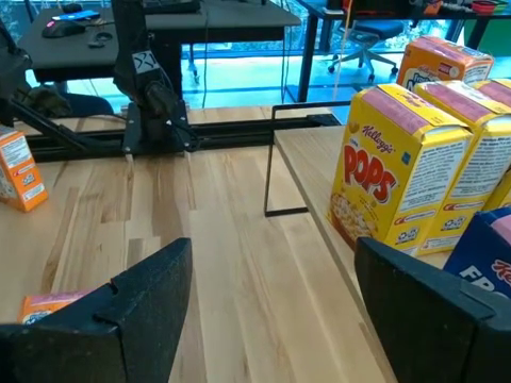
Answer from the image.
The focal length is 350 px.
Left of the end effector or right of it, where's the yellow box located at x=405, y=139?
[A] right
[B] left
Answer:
[A]
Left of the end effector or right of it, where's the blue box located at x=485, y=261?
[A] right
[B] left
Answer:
[A]
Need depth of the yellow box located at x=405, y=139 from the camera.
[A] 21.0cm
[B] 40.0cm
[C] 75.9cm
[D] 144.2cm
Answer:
[A]
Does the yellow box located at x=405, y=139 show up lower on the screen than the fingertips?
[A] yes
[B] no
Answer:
[B]
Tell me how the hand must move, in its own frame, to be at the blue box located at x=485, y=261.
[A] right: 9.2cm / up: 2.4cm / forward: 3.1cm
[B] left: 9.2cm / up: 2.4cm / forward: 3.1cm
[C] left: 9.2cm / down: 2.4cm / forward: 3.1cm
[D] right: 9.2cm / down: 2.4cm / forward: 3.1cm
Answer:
[D]
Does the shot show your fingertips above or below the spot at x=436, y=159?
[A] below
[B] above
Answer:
[A]
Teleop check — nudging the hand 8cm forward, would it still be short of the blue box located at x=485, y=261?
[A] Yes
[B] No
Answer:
[B]
